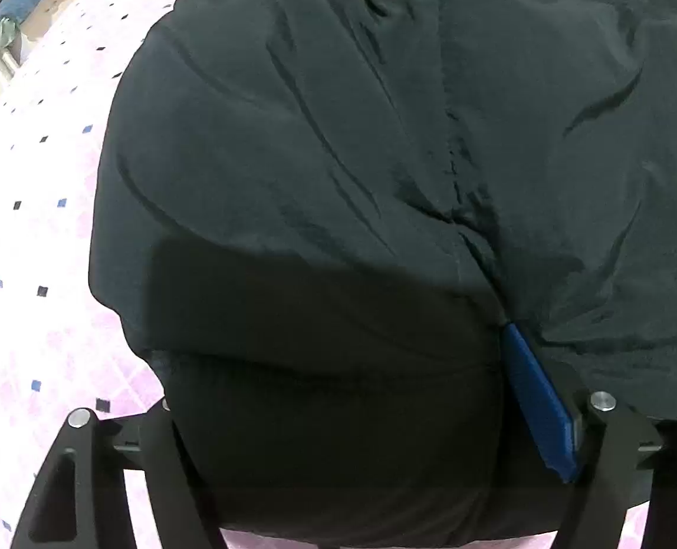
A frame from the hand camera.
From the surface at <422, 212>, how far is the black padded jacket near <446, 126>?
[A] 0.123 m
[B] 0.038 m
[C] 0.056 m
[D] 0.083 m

B

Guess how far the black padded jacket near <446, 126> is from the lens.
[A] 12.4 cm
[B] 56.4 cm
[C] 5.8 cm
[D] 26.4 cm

A

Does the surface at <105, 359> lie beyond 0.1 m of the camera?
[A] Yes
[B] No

A

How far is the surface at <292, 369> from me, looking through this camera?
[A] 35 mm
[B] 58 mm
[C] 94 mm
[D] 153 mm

C

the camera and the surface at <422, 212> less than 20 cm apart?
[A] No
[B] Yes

B

